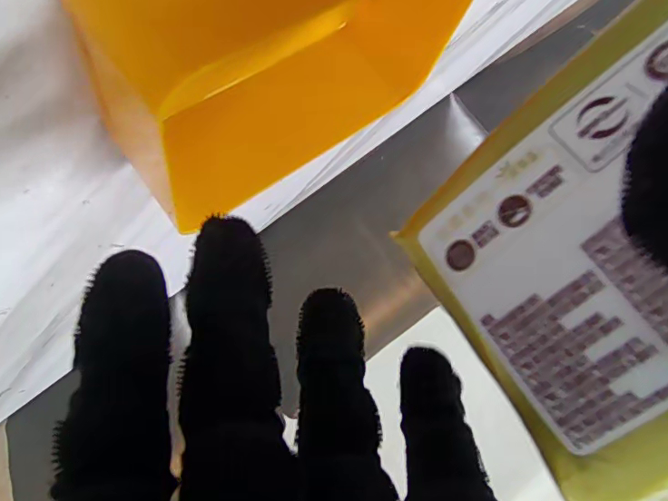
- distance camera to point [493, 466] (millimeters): 488
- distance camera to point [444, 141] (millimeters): 593
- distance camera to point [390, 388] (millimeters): 504
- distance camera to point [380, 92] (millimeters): 289
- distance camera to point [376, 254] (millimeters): 545
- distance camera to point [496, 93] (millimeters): 620
